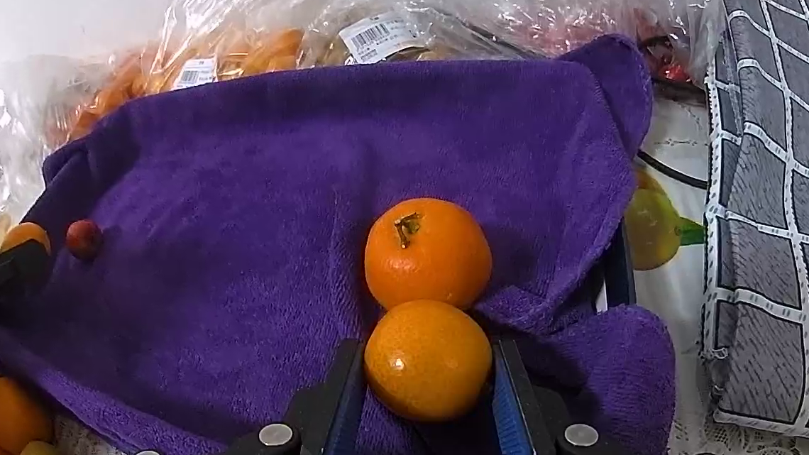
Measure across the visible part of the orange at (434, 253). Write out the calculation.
True size ≈ 4.1 cm
Edge pixels: (365, 253), (490, 253)
Size in pixels = 490 − 365 = 125 px
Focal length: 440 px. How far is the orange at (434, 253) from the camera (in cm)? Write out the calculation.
Depth = focal length × true size / size in pixels = 440 × 4.1 / 125 = 14.4 cm
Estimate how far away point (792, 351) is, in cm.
10.2
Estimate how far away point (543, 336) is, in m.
0.13
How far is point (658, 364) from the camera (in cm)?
9.8
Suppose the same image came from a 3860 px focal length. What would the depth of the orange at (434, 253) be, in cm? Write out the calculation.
Depth = focal length × true size / size in pixels = 3860 × 4.1 / 125 = 126.6 cm
